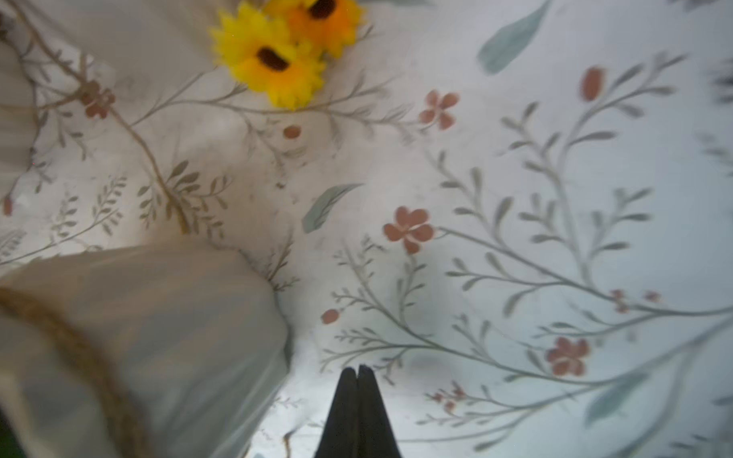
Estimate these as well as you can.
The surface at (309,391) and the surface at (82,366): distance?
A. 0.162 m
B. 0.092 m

B. 0.092 m

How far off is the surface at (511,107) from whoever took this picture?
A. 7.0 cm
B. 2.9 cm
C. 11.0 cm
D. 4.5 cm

C. 11.0 cm

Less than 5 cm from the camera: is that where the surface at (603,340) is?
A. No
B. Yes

A. No

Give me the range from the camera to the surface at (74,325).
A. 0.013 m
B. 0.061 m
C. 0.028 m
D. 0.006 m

B. 0.061 m

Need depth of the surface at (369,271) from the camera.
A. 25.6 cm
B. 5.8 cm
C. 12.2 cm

C. 12.2 cm

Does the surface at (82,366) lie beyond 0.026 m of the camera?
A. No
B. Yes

B. Yes

